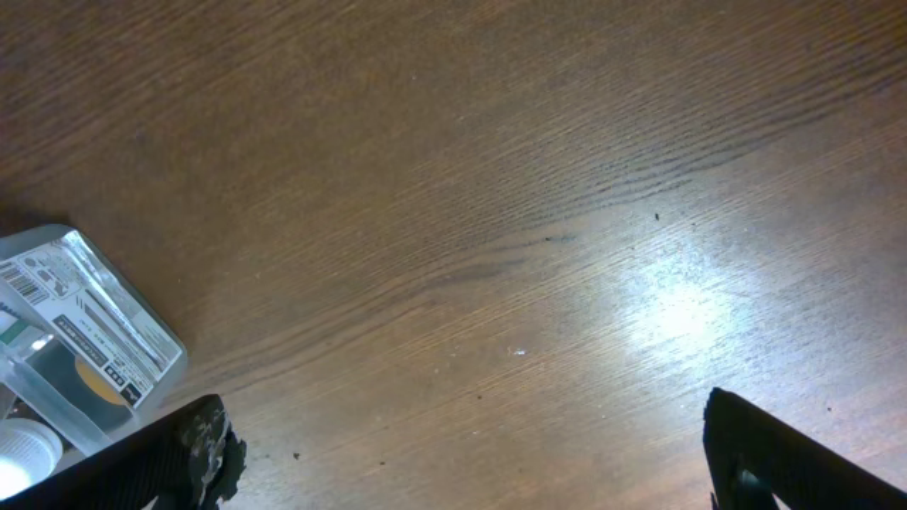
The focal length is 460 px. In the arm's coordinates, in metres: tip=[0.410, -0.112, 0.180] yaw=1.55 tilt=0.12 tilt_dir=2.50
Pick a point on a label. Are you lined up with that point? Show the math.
Label: pixel (54, 275)
Where the gripper would land: (429, 208)
Gap right in the image ≈ -0.188 m
Gap up in the image ≈ -0.020 m
Image right, in the arm's axes = (cos(yaw), sin(yaw)) = (cos(1.55), sin(1.55)) = (0.021, 1.000)
Image up, in the arm's axes = (-sin(yaw), cos(yaw)) = (-1.000, 0.021)
Move = gap right * image right + gap up * image up = -0.188 * (0.021, 1.000) + (-0.020) * (-1.000, 0.021) = (0.016, -0.188) m
Goal = tip + move = (0.410, -0.112) + (0.016, -0.188) = (0.426, -0.300) m
Distance to move = sqrt(0.016^2 + (-0.188)^2) = 0.189 m
Lined up (within 0.02 m)? 0.189 >= 0.02, so no
